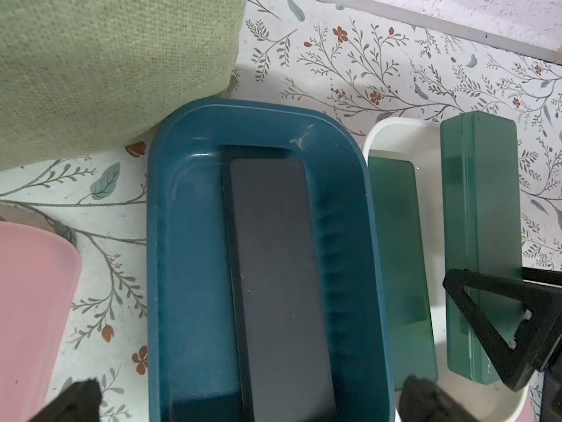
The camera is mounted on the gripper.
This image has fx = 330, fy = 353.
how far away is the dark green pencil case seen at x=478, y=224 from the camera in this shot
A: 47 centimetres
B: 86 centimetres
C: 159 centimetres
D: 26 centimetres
D
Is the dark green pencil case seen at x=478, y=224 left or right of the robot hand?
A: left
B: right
B
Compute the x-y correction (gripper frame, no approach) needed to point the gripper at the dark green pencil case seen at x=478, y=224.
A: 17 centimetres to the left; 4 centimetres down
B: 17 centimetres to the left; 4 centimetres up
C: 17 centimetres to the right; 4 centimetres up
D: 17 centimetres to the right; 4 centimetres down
D
